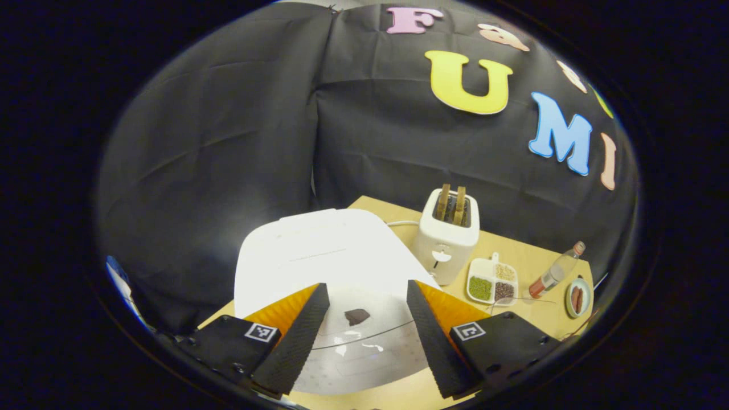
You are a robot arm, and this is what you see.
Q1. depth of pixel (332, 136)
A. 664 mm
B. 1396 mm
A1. A

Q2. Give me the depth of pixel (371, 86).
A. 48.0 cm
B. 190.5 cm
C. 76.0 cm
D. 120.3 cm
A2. A

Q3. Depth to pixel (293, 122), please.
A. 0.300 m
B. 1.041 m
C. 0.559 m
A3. C

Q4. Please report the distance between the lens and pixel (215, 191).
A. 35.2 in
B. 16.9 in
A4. B

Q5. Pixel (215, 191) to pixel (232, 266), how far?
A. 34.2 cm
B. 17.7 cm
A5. A

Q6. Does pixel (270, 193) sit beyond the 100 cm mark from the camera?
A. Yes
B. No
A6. B

